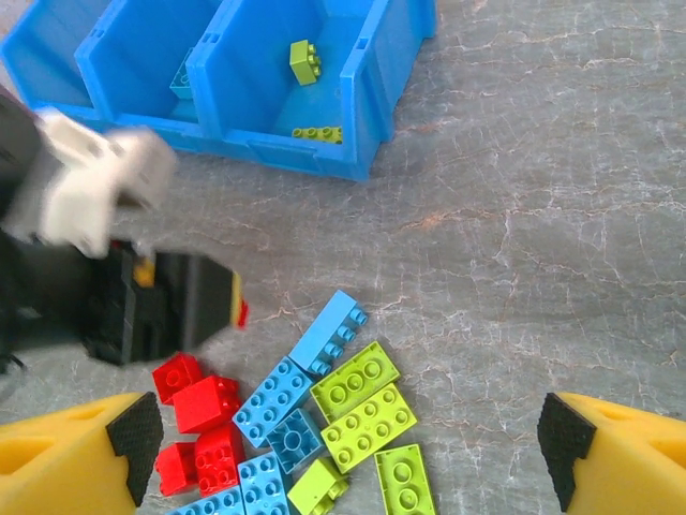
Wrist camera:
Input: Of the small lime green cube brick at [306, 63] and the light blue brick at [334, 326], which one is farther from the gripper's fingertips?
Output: The small lime green cube brick
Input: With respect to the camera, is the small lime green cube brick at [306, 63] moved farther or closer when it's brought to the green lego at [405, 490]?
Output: Closer
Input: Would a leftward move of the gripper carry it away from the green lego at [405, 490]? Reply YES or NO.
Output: YES
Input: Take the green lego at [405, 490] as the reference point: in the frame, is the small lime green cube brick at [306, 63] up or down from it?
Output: Up
